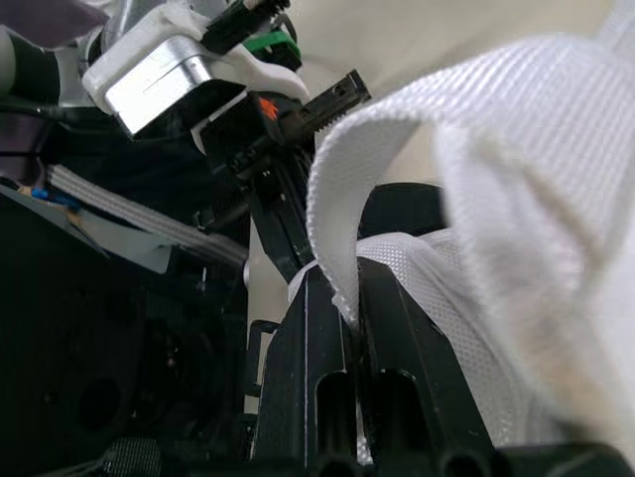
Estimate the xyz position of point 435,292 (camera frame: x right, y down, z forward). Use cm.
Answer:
(3.3, 1.5, 11.3)

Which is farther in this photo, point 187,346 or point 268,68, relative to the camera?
point 187,346

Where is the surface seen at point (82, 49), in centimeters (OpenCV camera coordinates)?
(-17.5, -14.0, 28.0)

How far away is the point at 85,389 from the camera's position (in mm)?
240

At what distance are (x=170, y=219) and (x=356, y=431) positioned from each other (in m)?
0.747

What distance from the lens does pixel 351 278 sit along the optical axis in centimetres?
7.2

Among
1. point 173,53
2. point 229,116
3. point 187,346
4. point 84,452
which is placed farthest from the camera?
point 187,346

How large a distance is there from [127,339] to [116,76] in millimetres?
213

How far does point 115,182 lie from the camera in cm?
67.6

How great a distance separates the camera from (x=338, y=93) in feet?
0.558

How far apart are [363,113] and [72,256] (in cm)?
26.2

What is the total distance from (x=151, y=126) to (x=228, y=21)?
43 mm

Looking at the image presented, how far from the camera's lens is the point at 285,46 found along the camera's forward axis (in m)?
0.212

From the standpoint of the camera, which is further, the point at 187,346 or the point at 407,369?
the point at 187,346

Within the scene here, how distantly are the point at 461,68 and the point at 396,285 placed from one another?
0.130ft

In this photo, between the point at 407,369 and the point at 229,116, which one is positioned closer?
the point at 407,369

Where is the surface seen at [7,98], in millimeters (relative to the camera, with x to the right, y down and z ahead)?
(-229, -103, 278)

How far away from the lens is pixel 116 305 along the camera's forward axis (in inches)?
10.75

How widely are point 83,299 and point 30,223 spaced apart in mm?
57

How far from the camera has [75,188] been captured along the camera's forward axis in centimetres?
64.3

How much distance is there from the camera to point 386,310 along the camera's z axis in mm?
69

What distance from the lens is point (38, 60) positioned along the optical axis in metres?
0.279

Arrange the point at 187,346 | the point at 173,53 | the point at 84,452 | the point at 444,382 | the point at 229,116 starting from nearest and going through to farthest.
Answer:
the point at 444,382 < the point at 173,53 < the point at 229,116 < the point at 84,452 < the point at 187,346
